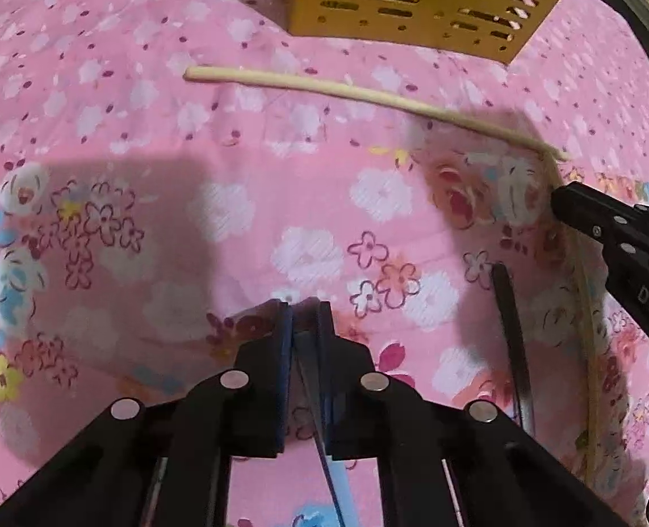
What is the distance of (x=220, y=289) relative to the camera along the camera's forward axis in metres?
0.12

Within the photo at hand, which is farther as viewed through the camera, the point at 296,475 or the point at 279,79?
the point at 279,79

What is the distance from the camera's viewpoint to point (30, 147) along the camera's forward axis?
115mm

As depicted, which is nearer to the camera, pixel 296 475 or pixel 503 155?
pixel 296 475

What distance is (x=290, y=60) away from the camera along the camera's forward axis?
0.15 metres

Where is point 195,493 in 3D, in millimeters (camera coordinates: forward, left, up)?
(44, 19, -37)

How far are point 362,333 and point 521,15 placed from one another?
19.7 centimetres

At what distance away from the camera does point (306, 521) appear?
113 mm

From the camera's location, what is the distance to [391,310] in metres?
0.14

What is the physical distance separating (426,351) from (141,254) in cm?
11.8

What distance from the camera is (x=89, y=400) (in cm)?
10.5

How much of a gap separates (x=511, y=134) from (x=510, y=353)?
11.7 centimetres

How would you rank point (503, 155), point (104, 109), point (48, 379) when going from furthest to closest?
1. point (503, 155)
2. point (104, 109)
3. point (48, 379)

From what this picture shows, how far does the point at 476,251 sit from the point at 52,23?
27.3cm

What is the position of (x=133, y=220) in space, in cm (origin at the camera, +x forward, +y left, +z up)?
(12.1, 7.4, 1.6)

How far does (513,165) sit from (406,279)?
9.2 centimetres

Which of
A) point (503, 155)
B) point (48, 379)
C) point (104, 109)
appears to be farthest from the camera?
point (503, 155)

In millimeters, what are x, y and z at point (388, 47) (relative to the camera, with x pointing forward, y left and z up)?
(163, -37, 116)

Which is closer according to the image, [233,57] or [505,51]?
[233,57]

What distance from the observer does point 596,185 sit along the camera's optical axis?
0.18 meters

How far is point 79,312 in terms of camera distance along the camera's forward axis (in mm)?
111

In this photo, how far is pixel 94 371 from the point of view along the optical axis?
10.8 centimetres

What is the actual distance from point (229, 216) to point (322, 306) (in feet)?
0.16
